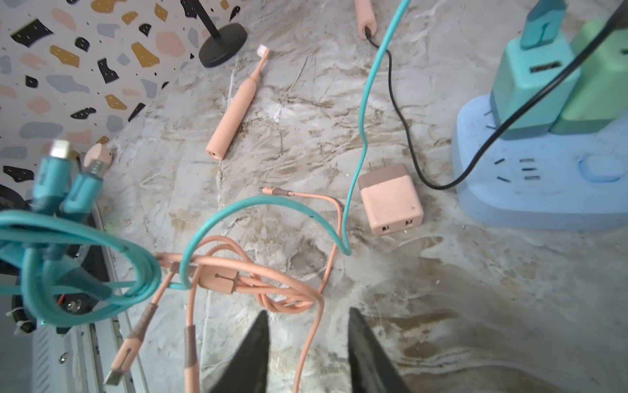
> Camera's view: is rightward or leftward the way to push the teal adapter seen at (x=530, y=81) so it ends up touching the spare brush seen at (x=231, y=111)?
Leftward.
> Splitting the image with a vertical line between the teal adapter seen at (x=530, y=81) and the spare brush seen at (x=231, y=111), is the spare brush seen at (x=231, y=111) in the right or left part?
Left.
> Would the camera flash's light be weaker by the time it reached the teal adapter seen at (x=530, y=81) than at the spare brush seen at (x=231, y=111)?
No.
